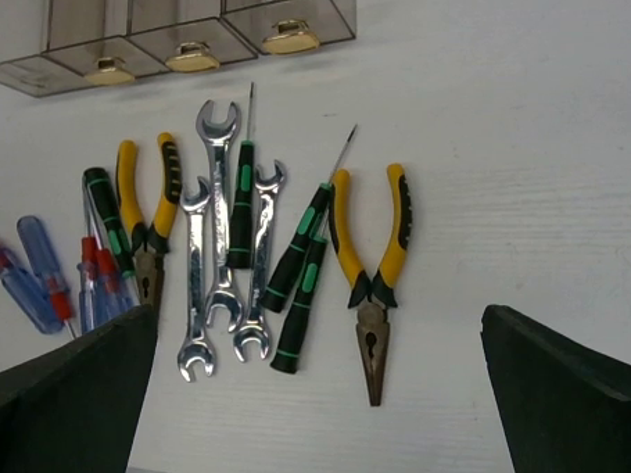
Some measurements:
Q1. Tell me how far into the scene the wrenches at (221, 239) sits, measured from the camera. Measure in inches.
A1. About 16.7 inches.

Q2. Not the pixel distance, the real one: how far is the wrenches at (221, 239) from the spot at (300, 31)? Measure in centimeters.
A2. About 16.4 centimeters.

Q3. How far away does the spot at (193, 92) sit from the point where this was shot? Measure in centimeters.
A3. About 45.1 centimeters.

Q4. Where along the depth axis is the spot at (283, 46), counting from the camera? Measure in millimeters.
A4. About 392 millimeters.

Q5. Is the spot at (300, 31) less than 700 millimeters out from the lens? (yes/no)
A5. Yes.

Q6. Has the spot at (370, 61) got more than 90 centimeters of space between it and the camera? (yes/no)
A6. No.

